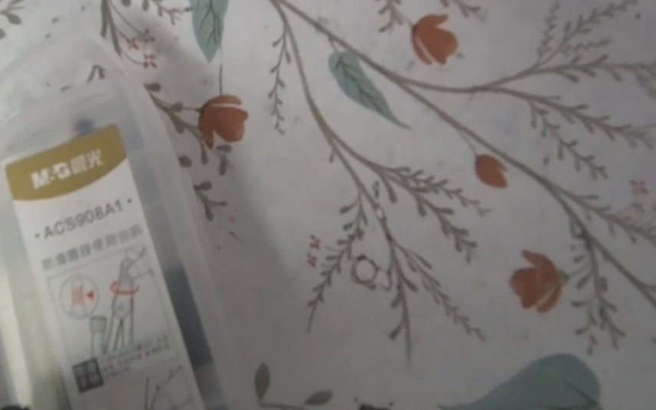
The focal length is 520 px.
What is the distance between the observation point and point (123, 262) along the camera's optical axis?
3.74 inches

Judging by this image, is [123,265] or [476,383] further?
[476,383]

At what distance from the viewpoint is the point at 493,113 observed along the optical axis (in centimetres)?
13.3

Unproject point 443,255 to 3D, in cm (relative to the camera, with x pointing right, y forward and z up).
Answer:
(2.4, 12.9, -1.0)

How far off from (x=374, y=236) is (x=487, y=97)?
0.04 meters

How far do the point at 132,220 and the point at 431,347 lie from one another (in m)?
0.07

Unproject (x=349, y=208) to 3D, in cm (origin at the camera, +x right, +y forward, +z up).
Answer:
(0.4, 12.5, 0.0)

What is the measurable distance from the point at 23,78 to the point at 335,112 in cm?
7.6

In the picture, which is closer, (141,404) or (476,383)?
(141,404)

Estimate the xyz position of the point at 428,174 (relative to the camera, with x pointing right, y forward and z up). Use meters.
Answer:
(0.021, 0.129, 0.007)

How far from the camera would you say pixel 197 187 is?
4.64 inches

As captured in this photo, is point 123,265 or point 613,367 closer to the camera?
point 123,265

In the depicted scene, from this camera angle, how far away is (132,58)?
0.379 feet

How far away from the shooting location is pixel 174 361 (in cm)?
9.7

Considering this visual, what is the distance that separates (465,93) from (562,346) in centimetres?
5.6

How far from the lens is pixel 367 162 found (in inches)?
4.98

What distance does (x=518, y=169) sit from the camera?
0.439 feet

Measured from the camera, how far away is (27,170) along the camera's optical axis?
0.307 ft

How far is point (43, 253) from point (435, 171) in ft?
0.29

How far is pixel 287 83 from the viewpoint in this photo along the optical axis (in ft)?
0.41

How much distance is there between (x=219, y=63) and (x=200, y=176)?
26 millimetres
